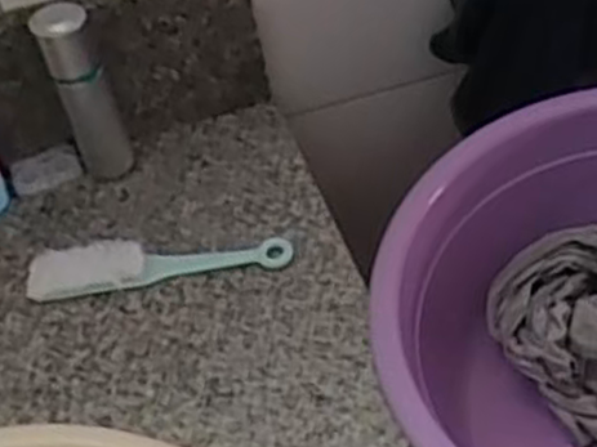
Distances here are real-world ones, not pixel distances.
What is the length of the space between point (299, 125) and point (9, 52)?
309 mm

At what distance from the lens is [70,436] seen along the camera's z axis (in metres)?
0.744

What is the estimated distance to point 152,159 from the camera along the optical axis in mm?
934

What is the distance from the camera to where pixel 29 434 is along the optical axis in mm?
746

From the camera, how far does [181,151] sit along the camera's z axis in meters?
0.939

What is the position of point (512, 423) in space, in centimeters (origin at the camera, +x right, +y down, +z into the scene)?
(18.3, 17.0, 86.0)

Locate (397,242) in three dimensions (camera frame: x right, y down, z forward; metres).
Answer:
(0.078, 0.015, 0.794)

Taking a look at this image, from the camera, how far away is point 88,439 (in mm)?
740

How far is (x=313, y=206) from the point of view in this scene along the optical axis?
870 mm

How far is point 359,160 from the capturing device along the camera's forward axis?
1.092 meters

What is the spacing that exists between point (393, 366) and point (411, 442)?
0.059 metres

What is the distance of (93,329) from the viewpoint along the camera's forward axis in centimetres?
81.8

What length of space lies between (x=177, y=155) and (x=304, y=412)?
29.8 centimetres

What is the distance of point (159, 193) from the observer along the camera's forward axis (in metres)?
0.904

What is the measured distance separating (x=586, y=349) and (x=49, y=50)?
496 millimetres

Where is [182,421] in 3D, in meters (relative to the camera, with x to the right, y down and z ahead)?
(-0.081, 0.141, 0.751)

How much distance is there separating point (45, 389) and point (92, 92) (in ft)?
0.792
